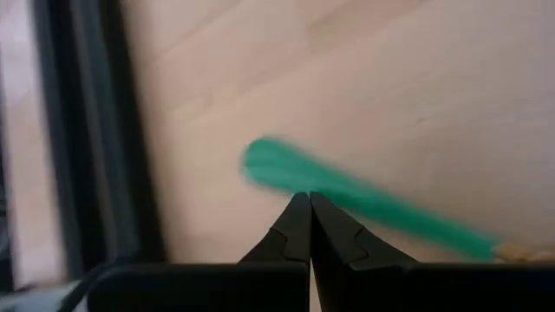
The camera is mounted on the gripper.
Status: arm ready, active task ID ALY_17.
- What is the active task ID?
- ALY_17
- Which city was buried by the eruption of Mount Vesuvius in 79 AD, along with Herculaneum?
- Pompeii
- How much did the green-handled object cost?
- Can't tell from the photo.
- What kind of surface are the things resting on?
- They are on a light, wood-like surface.
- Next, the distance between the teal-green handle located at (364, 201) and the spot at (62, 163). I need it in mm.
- 184 millimeters.
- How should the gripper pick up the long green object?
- Close gently across its narrow width.
